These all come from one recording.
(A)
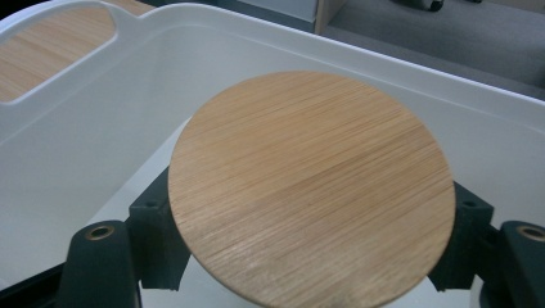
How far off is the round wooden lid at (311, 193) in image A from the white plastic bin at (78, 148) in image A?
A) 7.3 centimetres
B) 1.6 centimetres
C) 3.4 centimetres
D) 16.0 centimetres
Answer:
D
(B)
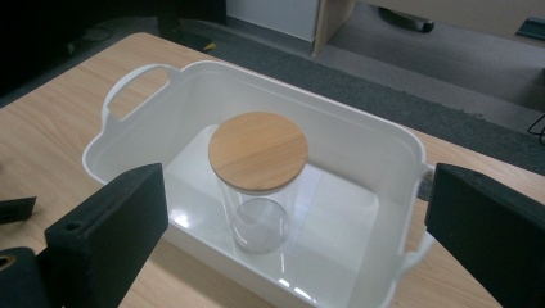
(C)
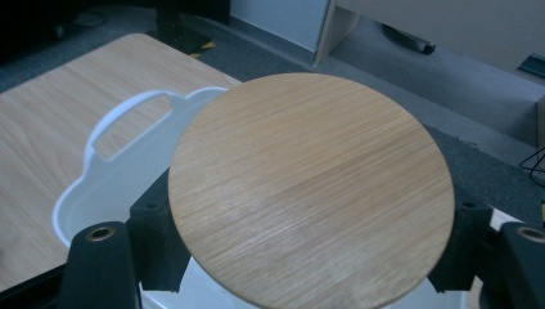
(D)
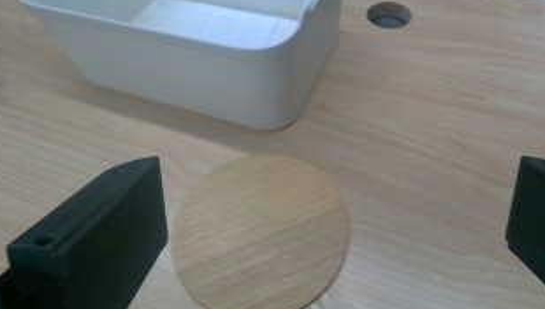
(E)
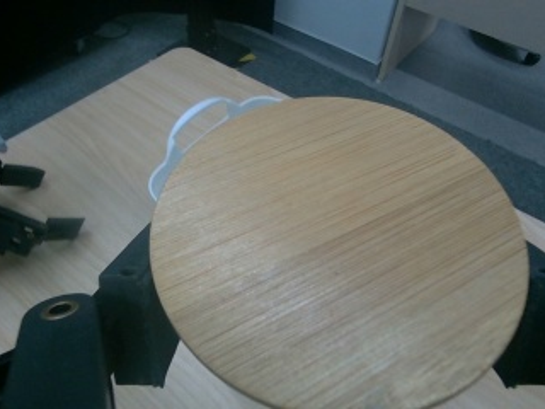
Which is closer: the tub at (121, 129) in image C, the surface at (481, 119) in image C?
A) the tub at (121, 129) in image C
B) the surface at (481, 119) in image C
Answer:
A
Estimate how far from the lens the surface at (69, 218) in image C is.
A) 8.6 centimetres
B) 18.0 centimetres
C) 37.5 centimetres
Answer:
B
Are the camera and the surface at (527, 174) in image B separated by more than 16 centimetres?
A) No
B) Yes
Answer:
B
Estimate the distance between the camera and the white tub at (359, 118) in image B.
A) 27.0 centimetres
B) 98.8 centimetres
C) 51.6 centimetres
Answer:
A
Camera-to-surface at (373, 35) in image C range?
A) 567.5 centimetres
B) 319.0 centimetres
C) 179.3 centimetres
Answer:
C
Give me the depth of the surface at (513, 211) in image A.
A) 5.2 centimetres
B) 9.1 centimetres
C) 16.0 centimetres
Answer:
C
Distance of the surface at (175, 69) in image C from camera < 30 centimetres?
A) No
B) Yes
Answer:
A
